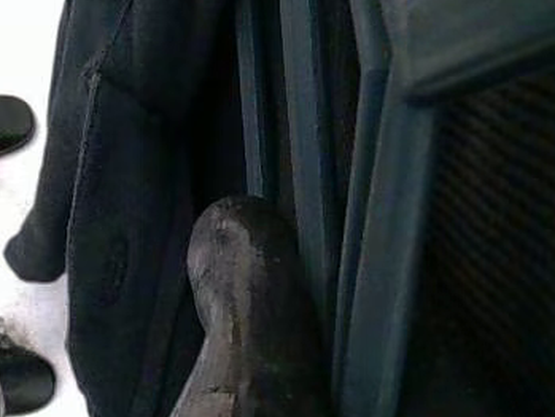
Which of these is closer to the viewer: the spot at (x=256, y=370) or the spot at (x=142, y=16)?

the spot at (x=256, y=370)

Camera distance of the spot at (x=272, y=357)? Give it in meters.

0.062 metres

Find the depth of the spot at (x=325, y=268). Give it in meters.

0.071 metres

Length of the straight line joining the spot at (x=436, y=385) and the spot at (x=272, y=357)? Give it in meters.

0.015 metres

How far are the spot at (x=142, y=16) and the spot at (x=325, y=268) from each other? Give it in meters.

0.072 metres

What's the distance to the spot at (x=199, y=374) from the camera position? Give it in meters.

0.063 metres

At what distance from the camera does the spot at (x=436, y=385) appear? Give it in meters.

0.058 metres

What's the z-distance of the spot at (x=155, y=94) from the camera? Give it in meters.

0.128 metres

